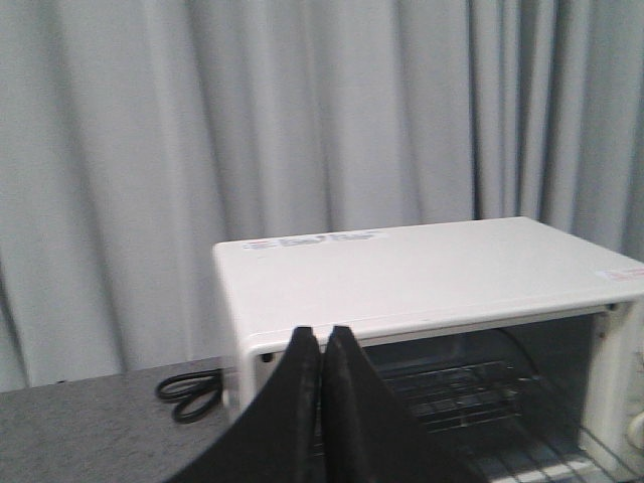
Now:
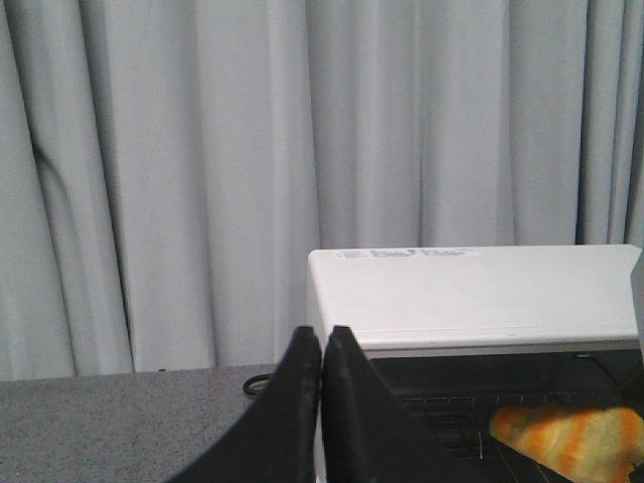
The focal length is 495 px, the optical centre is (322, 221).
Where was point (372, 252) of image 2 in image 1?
[281, 240]
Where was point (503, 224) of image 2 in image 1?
[408, 203]
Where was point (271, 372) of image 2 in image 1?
[185, 372]
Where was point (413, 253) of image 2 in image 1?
[322, 239]
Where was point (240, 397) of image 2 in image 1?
[153, 403]
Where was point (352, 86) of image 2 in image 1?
[250, 66]
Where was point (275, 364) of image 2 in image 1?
[188, 361]
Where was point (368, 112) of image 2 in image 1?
[269, 94]
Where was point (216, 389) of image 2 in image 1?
[125, 396]
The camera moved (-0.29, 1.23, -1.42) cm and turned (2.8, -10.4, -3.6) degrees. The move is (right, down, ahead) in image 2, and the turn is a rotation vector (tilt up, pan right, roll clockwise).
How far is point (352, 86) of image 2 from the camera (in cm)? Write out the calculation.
Match in image 1: (250, 66)
Lens distortion: small
Corrected for the turn = (250, 66) rotated by (-2.8, 10.4, 3.6) degrees = (350, 92)
Shift in y = 92 - 86 = 6 px, too small to triangulate
Depth by eye ~ 63.6 cm
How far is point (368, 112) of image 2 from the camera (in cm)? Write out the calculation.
Match in image 1: (269, 94)
Lens distortion: small
Corrected for the turn = (269, 94) rotated by (-2.8, 10.4, 3.6) degrees = (366, 119)
Shift in y = 119 - 112 = 7 px, too small to triangulate
Depth by eye ~ 62.8 cm
